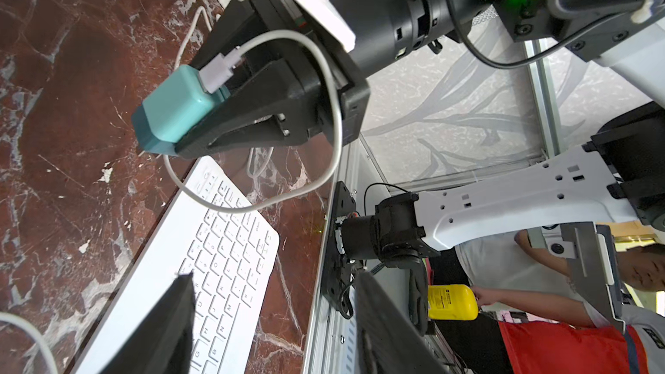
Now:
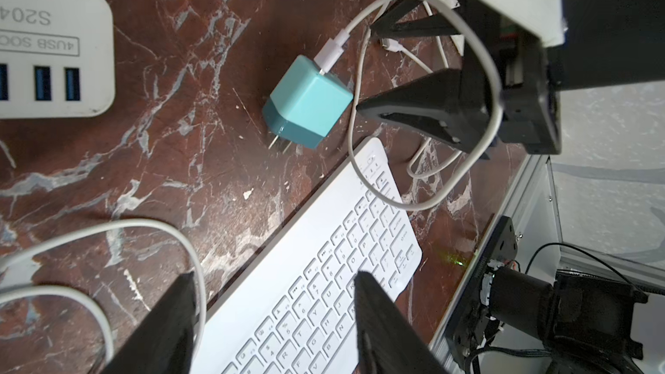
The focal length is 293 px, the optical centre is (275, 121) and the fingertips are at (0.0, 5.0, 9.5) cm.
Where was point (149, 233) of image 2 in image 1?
out of view
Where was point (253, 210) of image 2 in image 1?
[96, 260]
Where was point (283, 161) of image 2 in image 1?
[117, 204]
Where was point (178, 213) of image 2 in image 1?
out of view
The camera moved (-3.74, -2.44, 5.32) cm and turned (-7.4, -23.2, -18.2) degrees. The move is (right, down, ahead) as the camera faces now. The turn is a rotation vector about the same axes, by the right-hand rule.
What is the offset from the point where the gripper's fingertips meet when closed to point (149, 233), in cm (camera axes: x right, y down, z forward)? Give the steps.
In image 1: out of view, so can't triangulate
Depth by eye ≈ 16.2 cm
Right of the camera ≈ -7.0 cm
Down from the camera ≈ 5.8 cm
Offset = (right, down, depth) − fingertips = (-7.0, 5.8, 16.2) − (0.0, 5.0, 9.5) = (-7.0, 0.8, 6.7) cm
Between the fingers? no
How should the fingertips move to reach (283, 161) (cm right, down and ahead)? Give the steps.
In image 1: (117, 204)
Lens distortion: small
With the camera's turn undone = (117, 204) rotated by (7.4, 23.2, 18.2) degrees = (239, 128)
Shift in x = 239 − 283 = -44 px
Pixels from centre = 239 − 275 = -36 px
Depth = (focal length × move right − pixels from centre × move ahead) ÷ shift = (293 × (-3.74) − (-36) × 5.32) ÷ (-44) = (-1095.82 − (-191.52)) ÷ (-44) = -904.3 ÷ (-44) = 20.6 cm
Right of the camera ≈ 0.6 cm
Down from the camera ≈ 2.6 cm
Offset = (right, down, depth) − fingertips = (0.6, 2.6, 20.6) − (0.0, 5.0, 9.5) = (0.6, -2.4, 11.1) cm
Between the fingers? no
